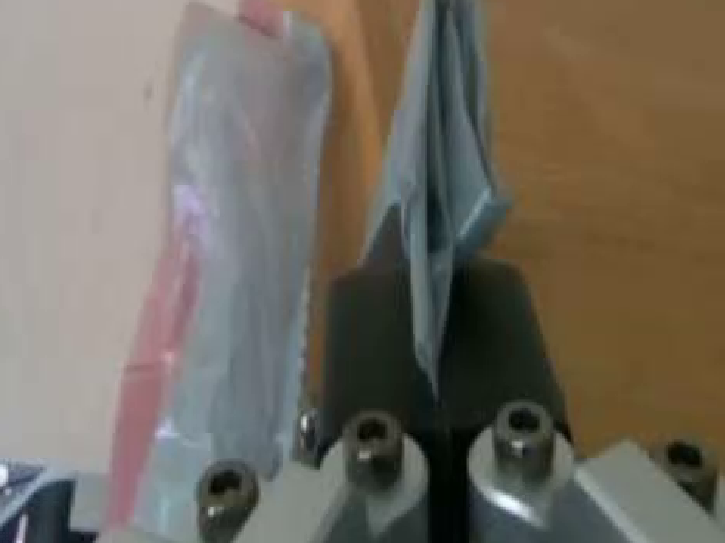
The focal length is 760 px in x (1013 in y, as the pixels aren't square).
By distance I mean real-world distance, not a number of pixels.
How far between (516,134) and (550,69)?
37 mm

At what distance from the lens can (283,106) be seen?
225mm

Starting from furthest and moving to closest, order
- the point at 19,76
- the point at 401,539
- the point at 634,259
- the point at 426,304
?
the point at 19,76 → the point at 634,259 → the point at 426,304 → the point at 401,539

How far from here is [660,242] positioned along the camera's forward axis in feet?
0.647

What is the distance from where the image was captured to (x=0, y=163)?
1.387 ft

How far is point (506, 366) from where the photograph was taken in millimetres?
111

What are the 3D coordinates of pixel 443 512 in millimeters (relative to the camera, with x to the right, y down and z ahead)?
(11, 24, 105)

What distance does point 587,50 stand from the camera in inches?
9.74

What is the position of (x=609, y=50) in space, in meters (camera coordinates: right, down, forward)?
(0.084, -0.057, 0.253)

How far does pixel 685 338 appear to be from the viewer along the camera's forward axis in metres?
0.178

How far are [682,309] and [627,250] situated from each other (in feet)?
0.054

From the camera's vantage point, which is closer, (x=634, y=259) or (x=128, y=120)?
(x=634, y=259)

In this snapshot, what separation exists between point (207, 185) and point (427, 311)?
0.389 feet

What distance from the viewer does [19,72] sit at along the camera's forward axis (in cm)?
39.3

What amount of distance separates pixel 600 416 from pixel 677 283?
4.9 cm

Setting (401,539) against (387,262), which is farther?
(387,262)

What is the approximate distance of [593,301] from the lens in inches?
6.91

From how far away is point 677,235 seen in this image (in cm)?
20.2

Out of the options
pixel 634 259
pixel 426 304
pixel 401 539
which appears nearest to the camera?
pixel 401 539

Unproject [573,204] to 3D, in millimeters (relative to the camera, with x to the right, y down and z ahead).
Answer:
(54, -13, 194)

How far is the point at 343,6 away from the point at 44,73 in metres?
0.236

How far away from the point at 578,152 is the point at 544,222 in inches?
1.22

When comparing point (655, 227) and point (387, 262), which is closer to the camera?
point (387, 262)
